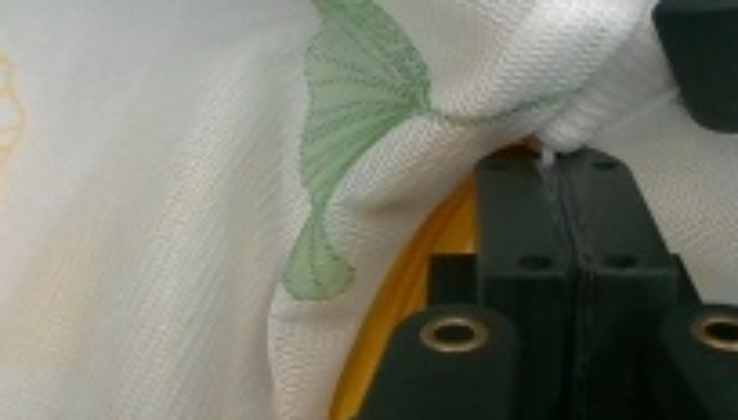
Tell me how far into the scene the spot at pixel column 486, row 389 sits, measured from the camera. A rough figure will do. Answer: 6 cm.
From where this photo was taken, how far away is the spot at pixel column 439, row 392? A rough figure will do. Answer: 6 cm.
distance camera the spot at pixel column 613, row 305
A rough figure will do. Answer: 7 cm.
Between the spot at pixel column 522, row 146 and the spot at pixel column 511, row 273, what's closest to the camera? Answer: The spot at pixel column 511, row 273.
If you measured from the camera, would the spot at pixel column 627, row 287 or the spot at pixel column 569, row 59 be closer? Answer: The spot at pixel column 627, row 287.
